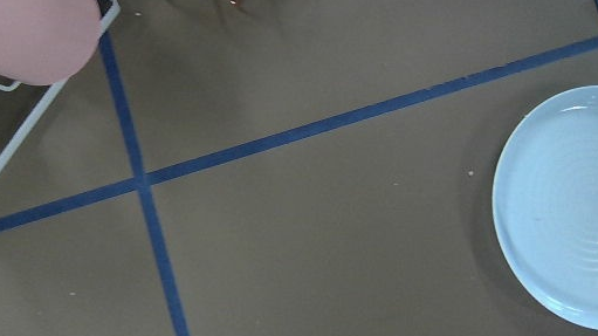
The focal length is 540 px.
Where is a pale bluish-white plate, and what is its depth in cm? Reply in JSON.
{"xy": [571, 175], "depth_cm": 43.3}
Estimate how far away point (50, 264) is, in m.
0.40
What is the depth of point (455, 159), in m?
0.43
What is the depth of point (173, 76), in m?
0.42
